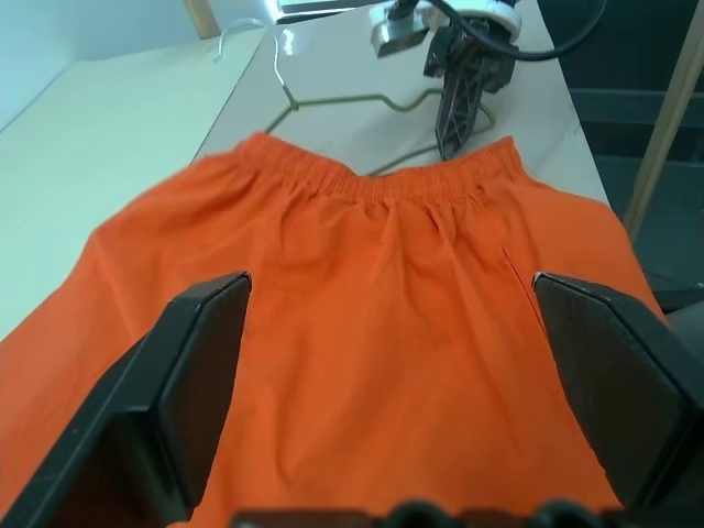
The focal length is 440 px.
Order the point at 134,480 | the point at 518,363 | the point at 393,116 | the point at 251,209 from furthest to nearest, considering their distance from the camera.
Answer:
the point at 393,116 → the point at 251,209 → the point at 518,363 → the point at 134,480

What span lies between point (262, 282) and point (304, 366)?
0.066m

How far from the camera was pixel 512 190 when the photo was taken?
27.2cm

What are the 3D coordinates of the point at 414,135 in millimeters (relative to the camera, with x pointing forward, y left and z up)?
(397, -56, 116)

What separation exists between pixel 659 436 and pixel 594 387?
1.6 cm

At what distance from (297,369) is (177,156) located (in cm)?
33.2

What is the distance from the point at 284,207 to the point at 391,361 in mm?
137

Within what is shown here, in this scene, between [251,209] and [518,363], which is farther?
[251,209]

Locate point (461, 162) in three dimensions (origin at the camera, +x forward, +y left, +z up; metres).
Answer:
(0.304, -0.076, 0.070)

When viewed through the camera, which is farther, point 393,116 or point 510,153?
point 393,116

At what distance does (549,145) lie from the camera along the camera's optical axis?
36.2cm

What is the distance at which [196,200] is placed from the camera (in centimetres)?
31.9

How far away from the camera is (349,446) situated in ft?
0.724

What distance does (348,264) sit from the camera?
0.290 meters

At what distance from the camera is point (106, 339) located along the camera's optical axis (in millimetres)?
272

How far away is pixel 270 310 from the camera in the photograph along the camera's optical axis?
0.278 metres

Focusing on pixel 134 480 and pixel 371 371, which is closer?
pixel 134 480

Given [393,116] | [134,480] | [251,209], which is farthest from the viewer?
[393,116]

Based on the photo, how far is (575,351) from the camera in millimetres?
88

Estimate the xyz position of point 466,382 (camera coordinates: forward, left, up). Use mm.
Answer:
(230, -61, -64)

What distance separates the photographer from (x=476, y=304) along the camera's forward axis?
0.247 metres

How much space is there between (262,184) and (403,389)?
18.9cm

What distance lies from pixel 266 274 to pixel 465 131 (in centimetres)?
19.7
